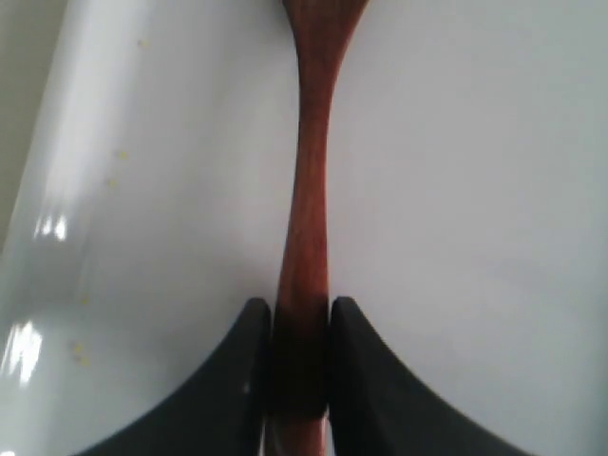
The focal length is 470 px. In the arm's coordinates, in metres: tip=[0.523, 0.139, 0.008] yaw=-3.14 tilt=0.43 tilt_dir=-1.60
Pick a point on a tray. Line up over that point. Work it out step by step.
Tray: pixel (476, 190)
Spot straight below the gripper: (299, 332)
Offset right in the picture ≈ 0.051 m
Offset up in the picture ≈ 0.040 m
Picture right, in the arm's axes = (cos(yaw), sin(yaw)) = (cos(-3.14), sin(-3.14)) = (-1.000, -0.002)
Picture up, in the arm's axes = (-sin(yaw), cos(yaw)) = (0.002, -1.000)
Move = offset right × picture right + offset up × picture up = 0.051 × (-1.000, -0.002) + 0.040 × (0.002, -1.000) = (-0.051, -0.040) m
New position = tip + move = (0.523, 0.139) + (-0.051, -0.040) = (0.472, 0.099) m
Length of the move = √((-0.051)² + (-0.040)²) = 0.065 m
Lined up before the move (within 0.02 m)? 0.065 ≥ 0.02, so no
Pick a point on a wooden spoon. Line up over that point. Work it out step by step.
Wooden spoon: pixel (305, 218)
Spot straight below the gripper: (299, 332)
Offset right in the picture ≈ 0.000 m
Offset up in the picture ≈ 0.029 m
Picture right, in the arm's axes = (cos(yaw), sin(yaw)) = (cos(-3.14), sin(-3.14)) = (-1.000, -0.002)
Picture up, in the arm's axes = (-sin(yaw), cos(yaw)) = (0.002, -1.000)
Move = offset right × picture right + offset up × picture up = 0.000 × (-1.000, -0.002) + 0.029 × (0.002, -1.000) = (0.000, -0.029) m
New position = tip + move = (0.523, 0.139) + (0.000, -0.029) = (0.523, 0.110) m
Length of the move = √(0.000² + (-0.029)²) = 0.029 m
Lined up before the move (within 0.02 m)? 0.029 ≥ 0.02, so no
